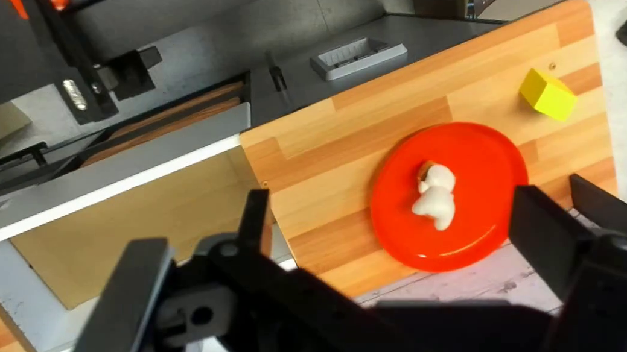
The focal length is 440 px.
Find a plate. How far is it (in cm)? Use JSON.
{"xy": [485, 179], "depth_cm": 52.4}
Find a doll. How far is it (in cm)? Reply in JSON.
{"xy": [436, 198], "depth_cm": 49.6}
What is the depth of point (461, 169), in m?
0.516
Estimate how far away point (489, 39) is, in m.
0.480
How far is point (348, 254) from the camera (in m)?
0.534
